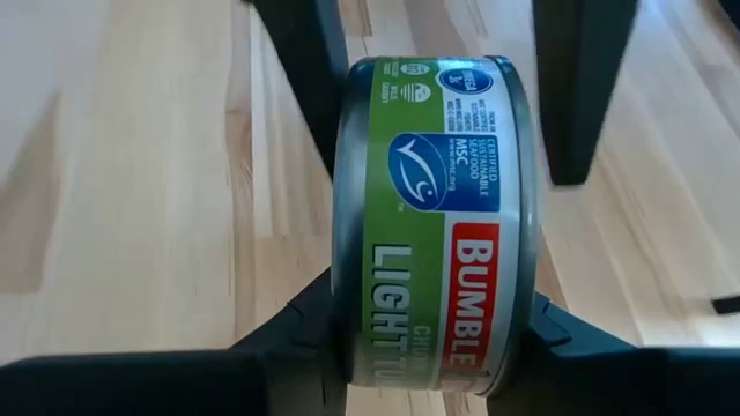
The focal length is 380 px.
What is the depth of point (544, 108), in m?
0.091
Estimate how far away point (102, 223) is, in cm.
18.8
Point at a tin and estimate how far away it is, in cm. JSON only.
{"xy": [435, 240], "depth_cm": 6.2}
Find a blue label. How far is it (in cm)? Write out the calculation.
Pixel: (443, 165)
Edge pixels: (390, 172), (497, 172)
Size in the image = 497 - 390 = 107 px
Physical size ≈ 1.8 cm
Distance = focal length * physical size / size in the image = 380 * 1.8 / 107 = 6.4 cm
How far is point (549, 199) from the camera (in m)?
0.252
